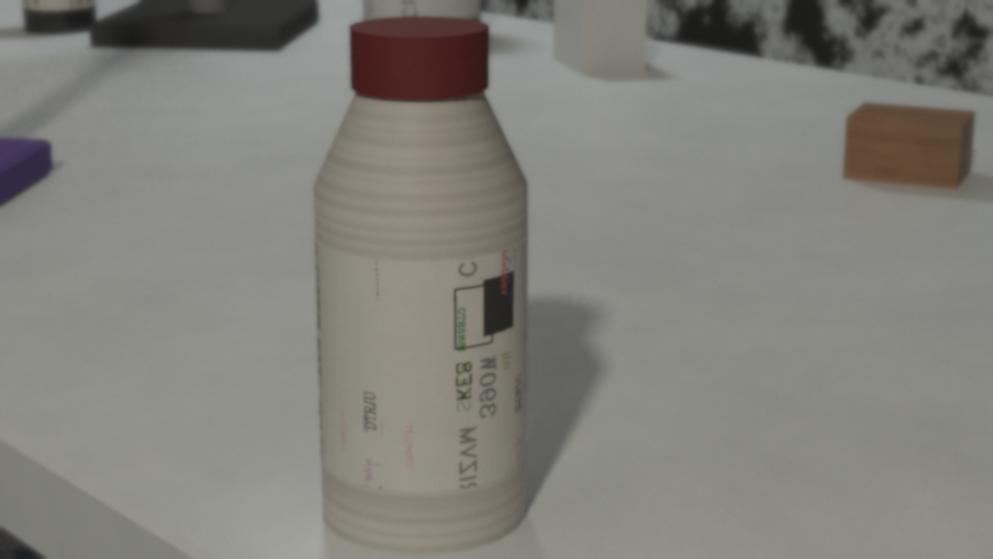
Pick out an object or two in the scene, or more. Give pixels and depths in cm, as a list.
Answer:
- bottle (421,297): 37.0 cm

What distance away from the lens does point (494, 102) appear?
882mm

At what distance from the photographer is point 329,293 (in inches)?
14.98

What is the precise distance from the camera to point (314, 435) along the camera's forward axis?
455 mm

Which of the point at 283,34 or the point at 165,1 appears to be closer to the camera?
the point at 283,34

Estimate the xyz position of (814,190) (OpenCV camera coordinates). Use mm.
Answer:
(128, -36, 708)

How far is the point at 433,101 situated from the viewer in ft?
1.21

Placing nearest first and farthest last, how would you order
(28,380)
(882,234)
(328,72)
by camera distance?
1. (28,380)
2. (882,234)
3. (328,72)

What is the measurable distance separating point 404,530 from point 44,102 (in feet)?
1.81

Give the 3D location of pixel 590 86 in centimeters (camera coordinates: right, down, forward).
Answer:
(4.9, -10.1, 92.5)

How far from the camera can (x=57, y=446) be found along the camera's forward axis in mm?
447

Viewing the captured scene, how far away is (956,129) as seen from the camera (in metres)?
0.70

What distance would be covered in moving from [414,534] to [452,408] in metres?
0.03

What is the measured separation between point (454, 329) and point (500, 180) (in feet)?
0.11

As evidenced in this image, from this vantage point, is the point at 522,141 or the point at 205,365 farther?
the point at 522,141

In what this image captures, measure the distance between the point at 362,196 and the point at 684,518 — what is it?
0.11 metres

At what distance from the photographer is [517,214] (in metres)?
0.38

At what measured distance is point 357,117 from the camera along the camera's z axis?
0.37 m
